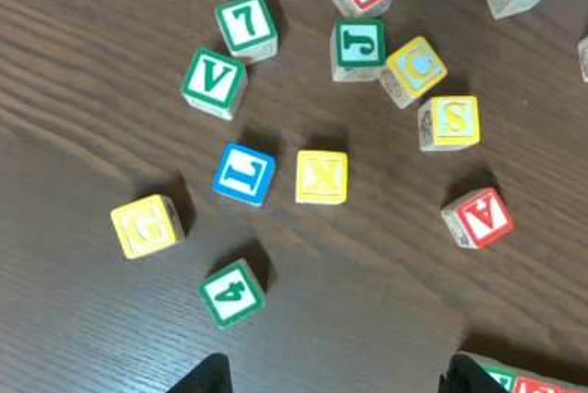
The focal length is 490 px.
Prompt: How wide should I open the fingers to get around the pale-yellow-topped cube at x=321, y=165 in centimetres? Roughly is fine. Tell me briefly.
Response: About 3cm across.

